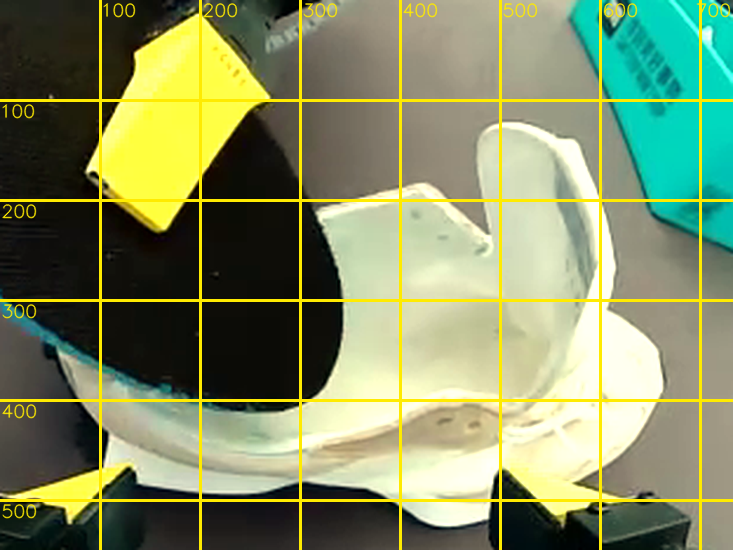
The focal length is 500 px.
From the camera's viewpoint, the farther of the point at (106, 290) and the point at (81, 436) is the point at (81, 436).
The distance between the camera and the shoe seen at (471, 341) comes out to 6.9 inches.
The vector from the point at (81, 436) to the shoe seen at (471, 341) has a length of 7.0 inches.
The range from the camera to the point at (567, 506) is 3.3 inches.
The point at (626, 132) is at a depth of 17.3 inches.
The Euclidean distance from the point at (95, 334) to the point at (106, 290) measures 0.3 inches.
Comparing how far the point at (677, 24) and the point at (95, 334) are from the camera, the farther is the point at (677, 24).
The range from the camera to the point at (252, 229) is 4.8 inches.
